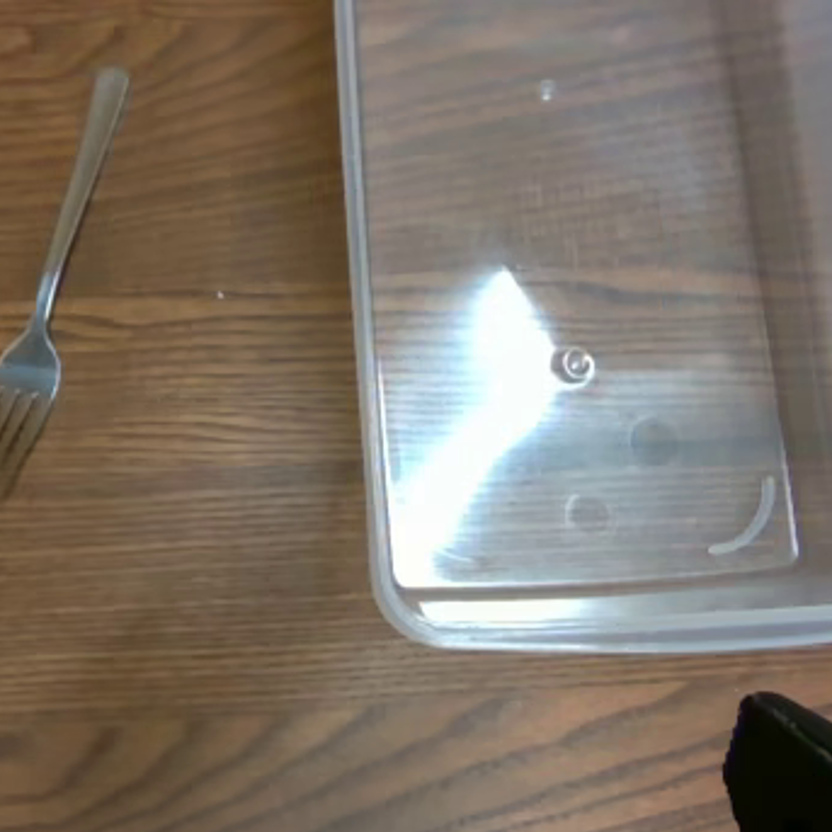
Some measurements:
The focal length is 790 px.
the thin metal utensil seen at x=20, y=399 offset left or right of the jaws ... Left: 0.124 m.
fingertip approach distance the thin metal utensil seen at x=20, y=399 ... 0.203 m.
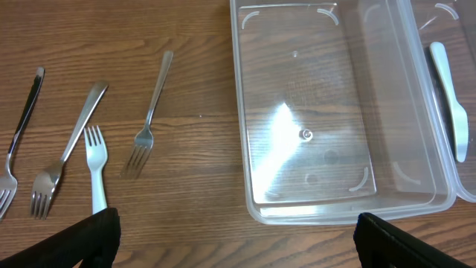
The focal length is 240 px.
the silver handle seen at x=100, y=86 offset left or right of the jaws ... Left: 0.188 m.
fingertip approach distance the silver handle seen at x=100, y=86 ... 0.250 m.
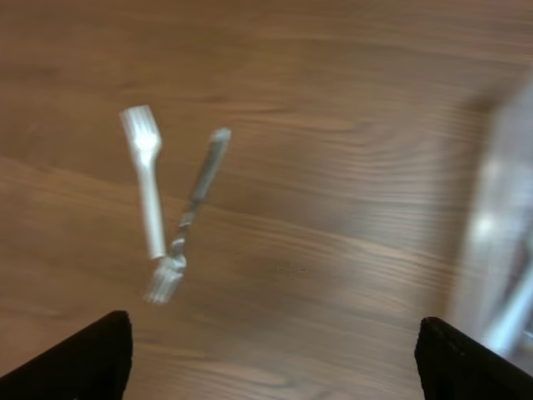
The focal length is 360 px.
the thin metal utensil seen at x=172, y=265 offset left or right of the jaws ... Left: 0.116 m.
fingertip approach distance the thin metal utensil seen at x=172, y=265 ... 0.261 m.
